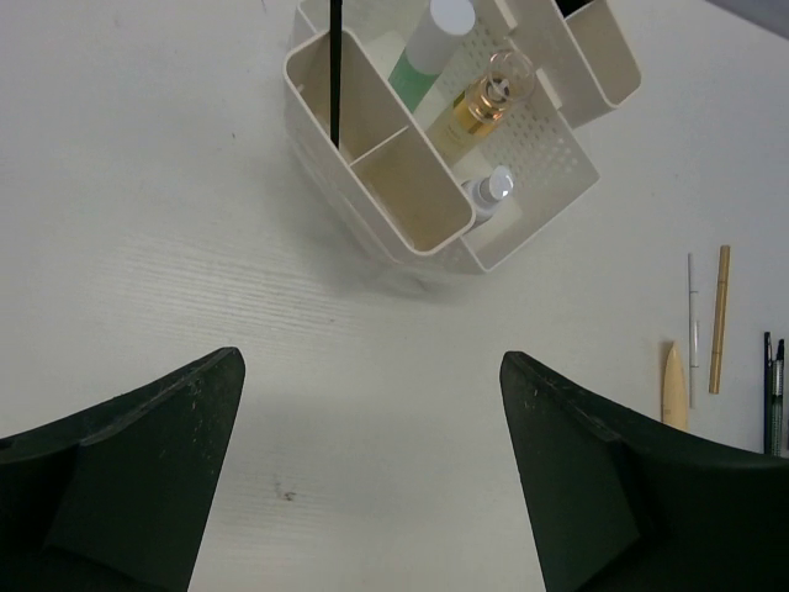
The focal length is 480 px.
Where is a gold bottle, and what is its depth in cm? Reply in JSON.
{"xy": [475, 114], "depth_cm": 32.2}
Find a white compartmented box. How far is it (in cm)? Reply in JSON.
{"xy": [387, 184], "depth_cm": 31.8}
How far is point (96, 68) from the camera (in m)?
0.339
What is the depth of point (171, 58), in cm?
35.4
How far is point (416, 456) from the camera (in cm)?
37.5
